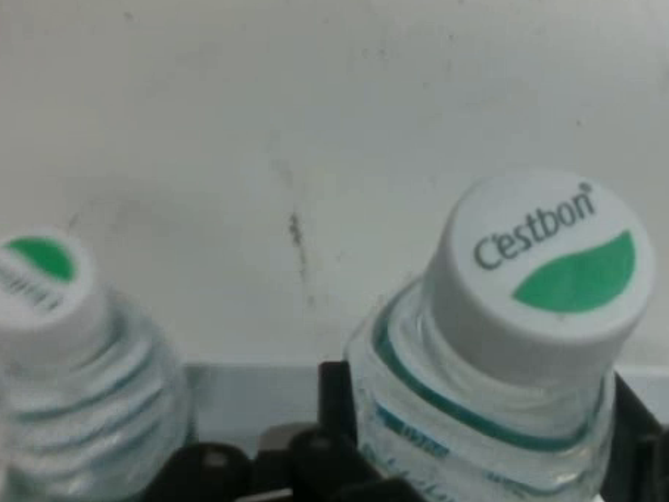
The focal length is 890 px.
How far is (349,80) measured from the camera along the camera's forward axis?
51.5 cm

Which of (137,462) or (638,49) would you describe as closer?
(137,462)

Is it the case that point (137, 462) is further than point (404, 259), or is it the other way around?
point (404, 259)

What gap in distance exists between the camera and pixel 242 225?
0.460 metres

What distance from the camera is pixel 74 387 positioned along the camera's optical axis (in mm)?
239

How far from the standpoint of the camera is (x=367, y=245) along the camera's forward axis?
45.6 cm

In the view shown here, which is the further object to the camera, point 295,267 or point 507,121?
point 507,121

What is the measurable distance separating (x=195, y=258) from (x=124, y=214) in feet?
0.154

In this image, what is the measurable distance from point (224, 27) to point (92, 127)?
104 mm

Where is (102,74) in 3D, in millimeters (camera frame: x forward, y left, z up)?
(513, 134, 102)

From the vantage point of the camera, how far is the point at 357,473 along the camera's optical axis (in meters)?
0.126

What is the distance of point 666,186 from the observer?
0.479m

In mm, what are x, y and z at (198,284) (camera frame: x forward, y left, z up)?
(441, 68, -17)

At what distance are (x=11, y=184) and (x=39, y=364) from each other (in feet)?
0.886

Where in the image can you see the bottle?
(509, 382)

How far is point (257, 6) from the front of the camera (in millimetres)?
545

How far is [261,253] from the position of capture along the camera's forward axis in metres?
0.452

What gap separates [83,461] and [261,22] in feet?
1.127
